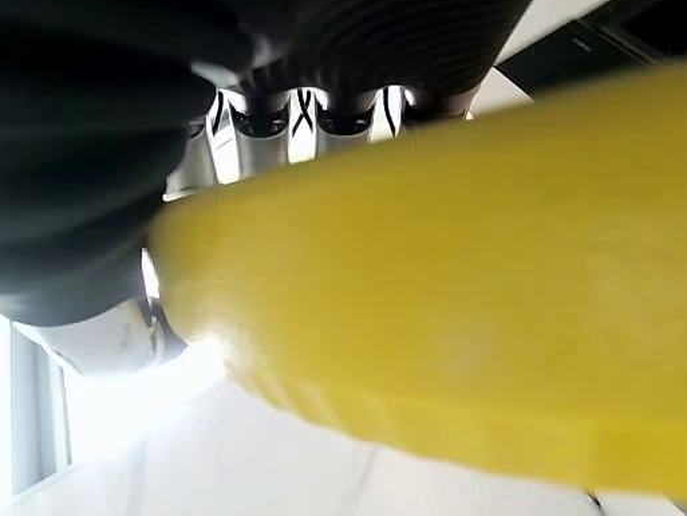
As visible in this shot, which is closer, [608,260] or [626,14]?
[608,260]

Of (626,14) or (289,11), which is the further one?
(626,14)

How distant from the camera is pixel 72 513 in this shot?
2.979 ft

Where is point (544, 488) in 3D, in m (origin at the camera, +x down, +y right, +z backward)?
(0.376, 0.324, -0.718)

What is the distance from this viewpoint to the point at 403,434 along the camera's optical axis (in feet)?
0.241

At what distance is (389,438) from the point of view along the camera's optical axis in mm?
77

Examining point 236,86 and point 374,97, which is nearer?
point 236,86

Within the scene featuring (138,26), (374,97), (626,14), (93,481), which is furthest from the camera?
(93,481)

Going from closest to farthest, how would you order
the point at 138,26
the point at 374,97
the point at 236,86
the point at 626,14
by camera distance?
the point at 138,26, the point at 236,86, the point at 374,97, the point at 626,14

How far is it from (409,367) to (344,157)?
32mm

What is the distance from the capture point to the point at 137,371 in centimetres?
8.8

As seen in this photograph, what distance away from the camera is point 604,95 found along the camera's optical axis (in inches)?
1.77

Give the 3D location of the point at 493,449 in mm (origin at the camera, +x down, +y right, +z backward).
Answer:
(29, 23, -66)

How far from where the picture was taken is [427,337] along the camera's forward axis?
61 millimetres

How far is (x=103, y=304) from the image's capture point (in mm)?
74

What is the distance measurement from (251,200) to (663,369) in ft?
0.187

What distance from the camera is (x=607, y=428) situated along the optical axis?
57 mm

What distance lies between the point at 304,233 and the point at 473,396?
0.110ft

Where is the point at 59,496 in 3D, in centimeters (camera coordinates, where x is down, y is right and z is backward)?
(56.9, -67.6, -93.5)

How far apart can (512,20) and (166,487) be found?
1.054 metres

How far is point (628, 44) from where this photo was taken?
42.6cm

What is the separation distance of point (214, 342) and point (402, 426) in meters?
0.040

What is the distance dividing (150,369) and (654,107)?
9.4 cm
